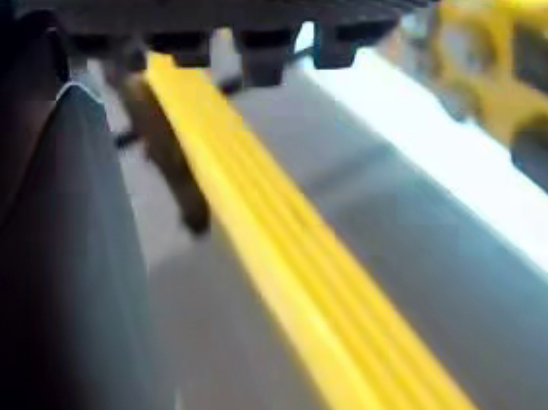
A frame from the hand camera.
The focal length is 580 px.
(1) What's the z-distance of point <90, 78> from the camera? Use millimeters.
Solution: ~87 millimeters
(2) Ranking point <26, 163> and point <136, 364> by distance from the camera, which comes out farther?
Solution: Point <136, 364>
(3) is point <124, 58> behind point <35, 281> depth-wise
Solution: Yes
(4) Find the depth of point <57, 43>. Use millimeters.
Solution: ~70 millimeters
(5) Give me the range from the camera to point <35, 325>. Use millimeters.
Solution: ~64 millimeters
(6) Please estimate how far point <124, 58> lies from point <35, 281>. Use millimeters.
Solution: ~50 millimeters
